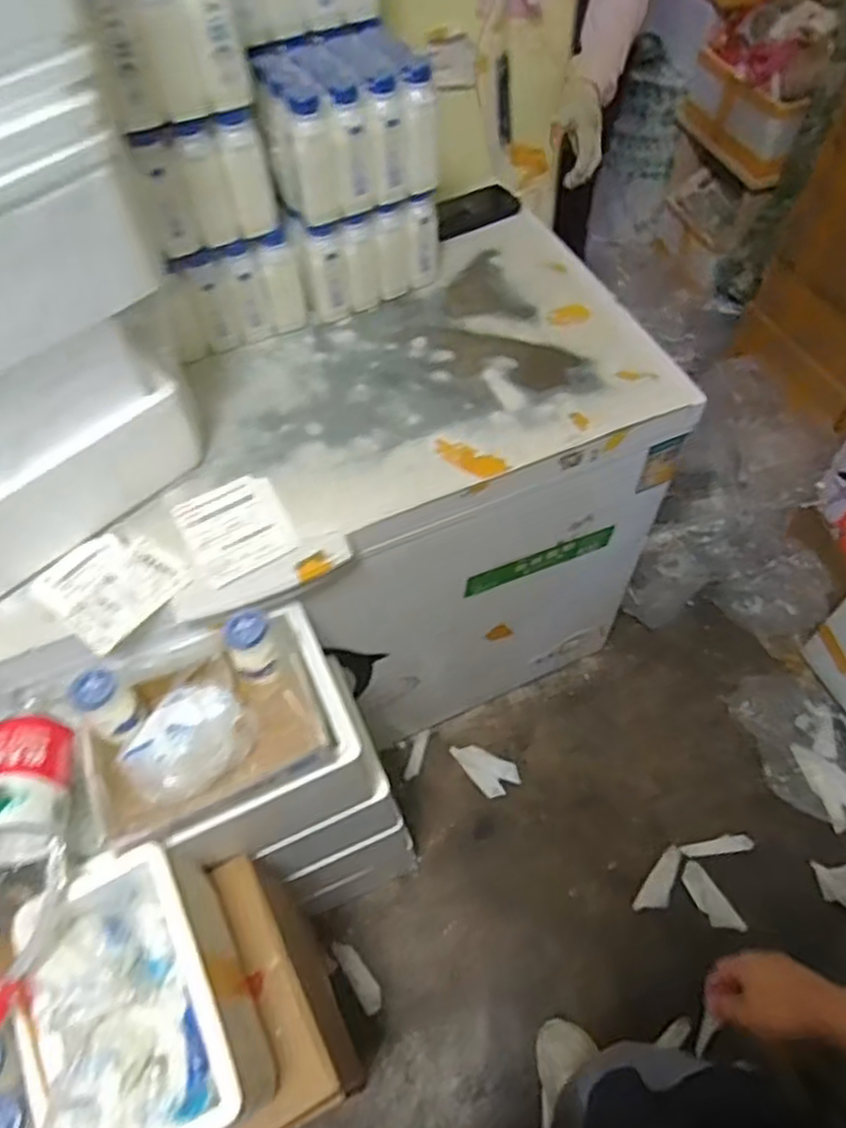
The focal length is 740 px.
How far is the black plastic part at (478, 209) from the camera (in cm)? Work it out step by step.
Endpoints: (438, 226), (518, 199)
Physical span ≈ 14.3 cm
Span in the image = √((518 − 438)² + (226 − 199)²) = 84 px
Depth = focal length × physical span ÷ span in the image = 740 × 14.3 ÷ 84 = 126.0 cm
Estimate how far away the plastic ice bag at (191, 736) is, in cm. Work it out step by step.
Endpoints: (235, 695), (137, 793)
Physical span ≈ 15.0 cm
Span in the image = √((235 − 137)² + (793 − 695)²) = 139 px
Depth = focal length × physical span ÷ span in the image = 740 × 15.0 ÷ 139 = 79.9 cm
